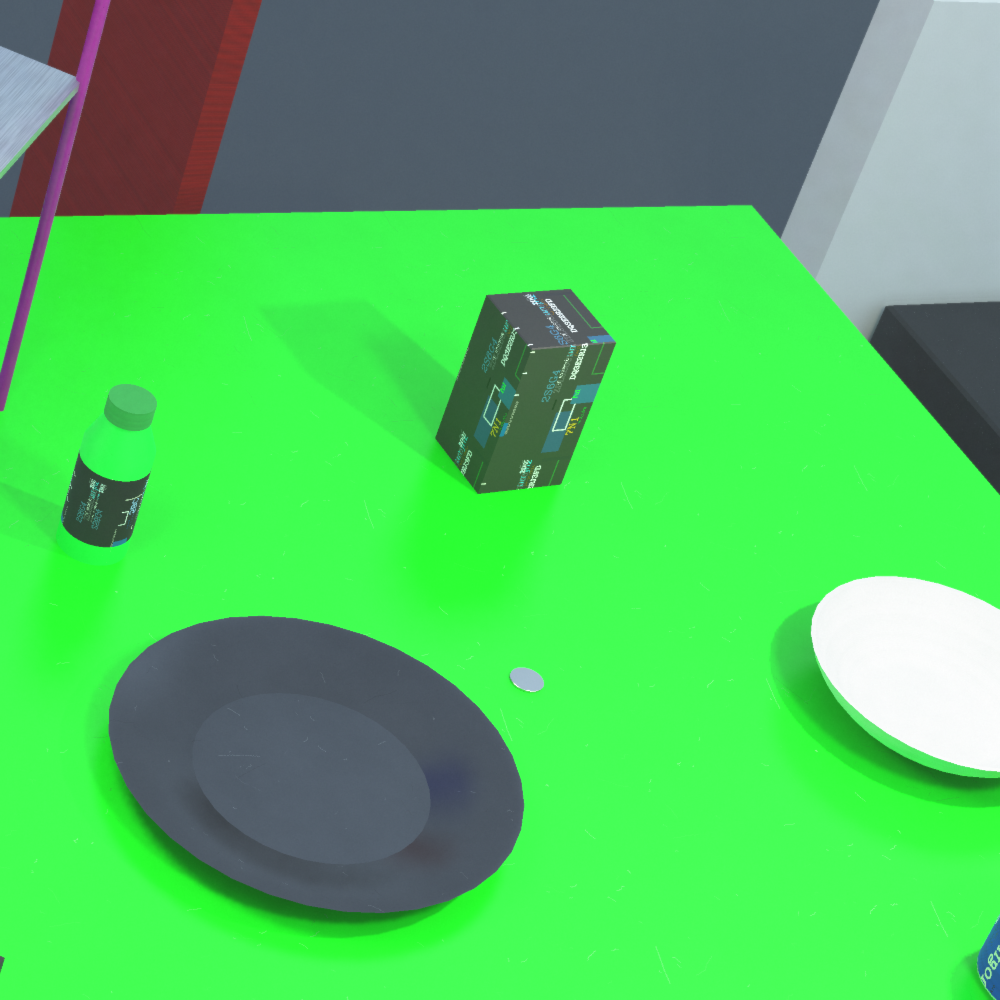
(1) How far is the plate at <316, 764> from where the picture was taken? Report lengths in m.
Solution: I'd estimate 1.90 m.
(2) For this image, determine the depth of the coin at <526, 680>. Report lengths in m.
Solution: It's roughly 2.02 m from the lens.
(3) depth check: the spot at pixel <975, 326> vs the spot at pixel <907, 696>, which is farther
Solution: That would be the spot at pixel <975, 326>.
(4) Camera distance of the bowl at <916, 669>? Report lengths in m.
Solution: It's 2.15 m away.
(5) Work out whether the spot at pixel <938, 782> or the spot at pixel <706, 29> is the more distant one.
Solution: I think the spot at pixel <706, 29>.
